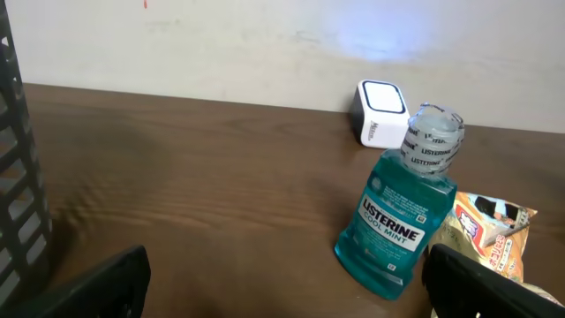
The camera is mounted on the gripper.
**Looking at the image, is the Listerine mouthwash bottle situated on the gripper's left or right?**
Right

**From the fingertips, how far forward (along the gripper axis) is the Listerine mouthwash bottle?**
Approximately 11.3 centimetres

